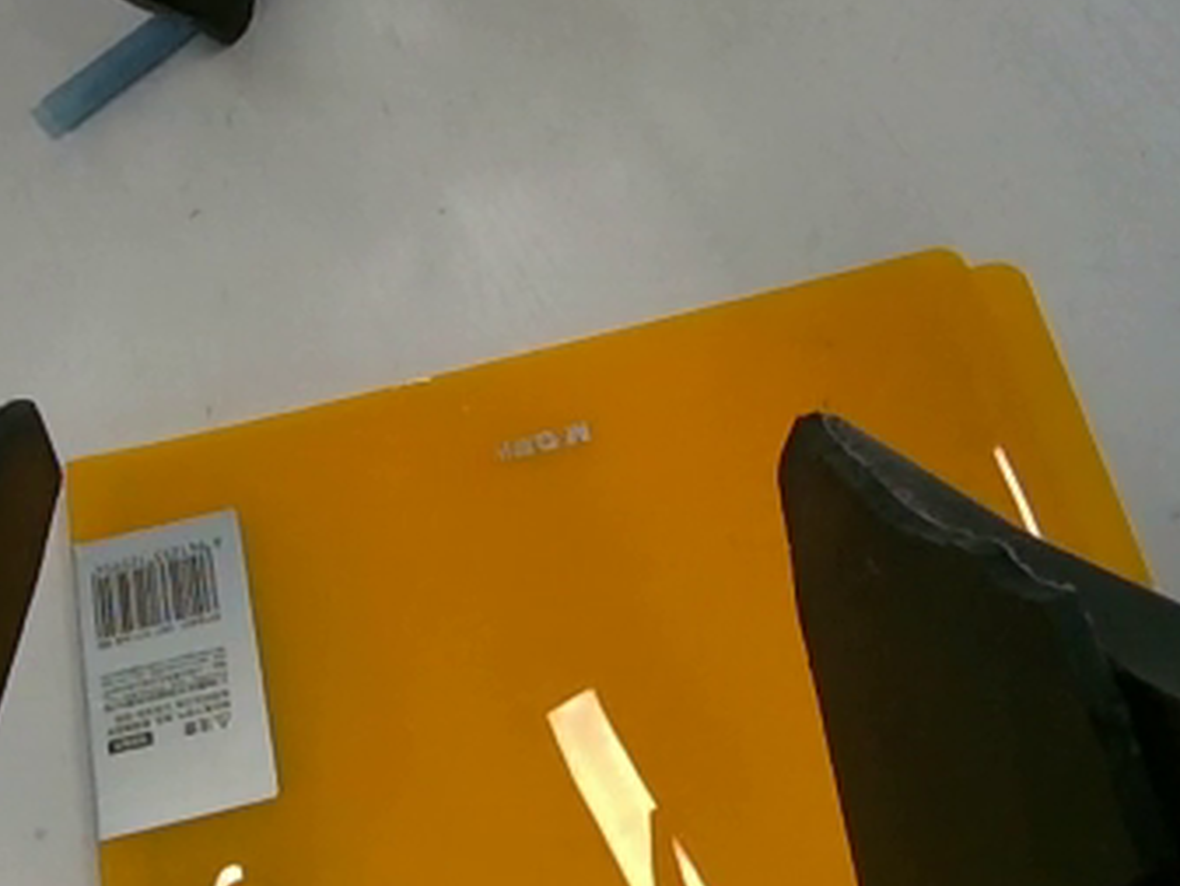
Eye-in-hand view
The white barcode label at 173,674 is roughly 4.0cm across.
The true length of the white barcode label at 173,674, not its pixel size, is 6.9cm.
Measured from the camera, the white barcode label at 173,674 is 32.3cm away.
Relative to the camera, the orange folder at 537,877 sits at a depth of 29.8cm.
